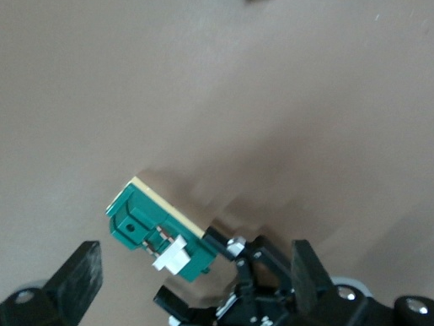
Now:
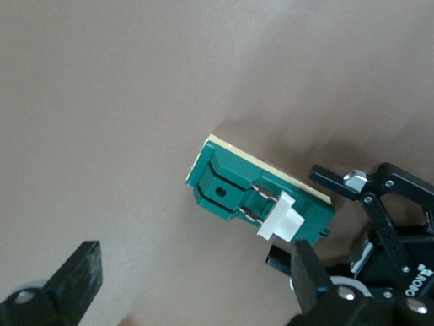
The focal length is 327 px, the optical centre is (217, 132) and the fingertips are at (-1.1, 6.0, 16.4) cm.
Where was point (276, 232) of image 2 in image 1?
[167, 265]
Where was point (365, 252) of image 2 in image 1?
[229, 301]
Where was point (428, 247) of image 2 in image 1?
[272, 305]
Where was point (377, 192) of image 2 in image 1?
[248, 258]
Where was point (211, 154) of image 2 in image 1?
[130, 195]
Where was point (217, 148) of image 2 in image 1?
[136, 191]
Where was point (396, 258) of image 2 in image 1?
[249, 310]
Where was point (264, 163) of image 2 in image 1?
[172, 207]
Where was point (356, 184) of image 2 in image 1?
[235, 249]
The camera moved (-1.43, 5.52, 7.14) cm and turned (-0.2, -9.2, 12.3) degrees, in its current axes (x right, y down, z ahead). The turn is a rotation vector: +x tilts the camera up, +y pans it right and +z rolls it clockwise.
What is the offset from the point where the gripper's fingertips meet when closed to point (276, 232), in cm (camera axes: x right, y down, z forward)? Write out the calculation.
In image 1: (167, 265)
Lens distortion: small
With the camera's turn undone = (167, 265) rotated by (0.2, 9.2, -12.3) degrees = (249, 265)
Disparity in y = 265 - 232 = 33 px
Pixels from centre = 265 - 132 = 133 px
Depth = (focal length * move down - pixels from centre * move ahead) / disparity = (327 * 5.52 - 133 * 7.14) / 33 = (1805.04 - 949.62) / 33 = 855.42 / 33 = 25.9 cm
Right of the camera = (x - centre x) * depth / focal length = (276 - 217) * 25.9 / 327 = 4.7 cm
Down from the camera = (y - centre y) * depth / focal length = (232 - 132) * 25.9 / 327 = 7.9 cm
Offset = (right, down, depth) - fingertips = (4.7, 7.9, 25.9) - (-1.1, 6.0, 16.4) = (5.8, 1.9, 9.5) cm
Between the fingers? no
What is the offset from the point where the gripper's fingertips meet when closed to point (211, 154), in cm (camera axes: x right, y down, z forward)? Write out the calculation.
In image 1: (130, 195)
Lens distortion: small
With the camera's turn undone = (130, 195) rotated by (0.2, 9.2, -12.3) degrees = (199, 203)
Disparity in y = 203 - 154 = 49 px
Pixels from centre = 203 - 132 = 71 px
Depth = (focal length * move down - pixels from centre * move ahead) / disparity = (327 * 5.52 - 71 * 7.14) / 49 = (1805.04 - 506.94) / 49 = 1298.1 / 49 = 26.5 cm
Right of the camera = (x - centre x) * depth / focal length = (211 - 217) * 26.5 / 327 = -0.5 cm
Down from the camera = (y - centre y) * depth / focal length = (154 - 132) * 26.5 / 327 = 1.8 cm
Offset = (right, down, depth) - fingertips = (-0.5, 1.8, 26.5) - (-1.1, 6.0, 16.4) = (0.6, -4.2, 10.1) cm
Between the fingers? no
